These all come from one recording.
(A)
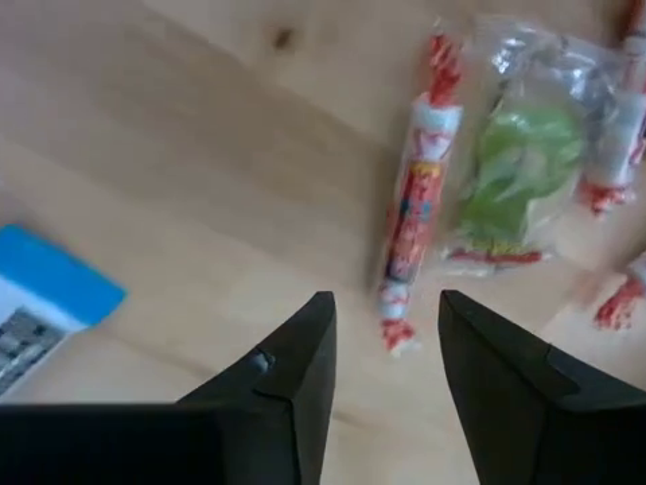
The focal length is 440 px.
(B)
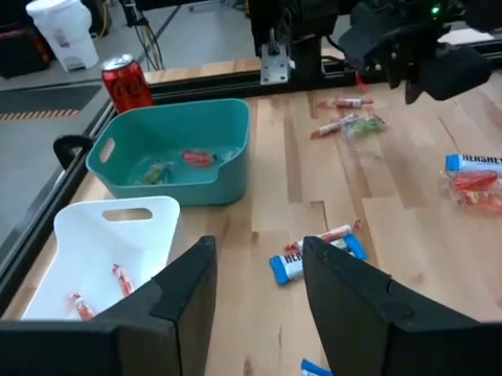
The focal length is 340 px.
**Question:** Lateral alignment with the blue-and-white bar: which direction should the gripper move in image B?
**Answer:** Right

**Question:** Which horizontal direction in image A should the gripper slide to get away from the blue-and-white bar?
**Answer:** Right

